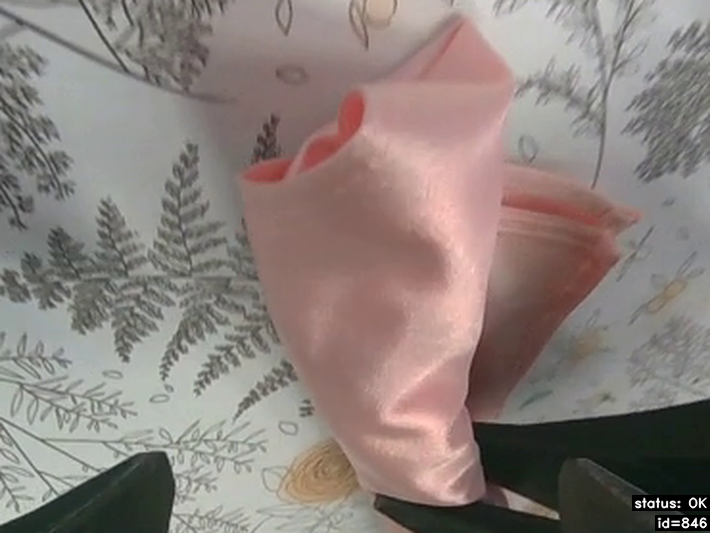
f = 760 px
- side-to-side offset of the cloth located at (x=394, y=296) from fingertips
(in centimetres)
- 0.6 cm to the right
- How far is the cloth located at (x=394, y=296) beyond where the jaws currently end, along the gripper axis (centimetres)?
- 3.2 cm
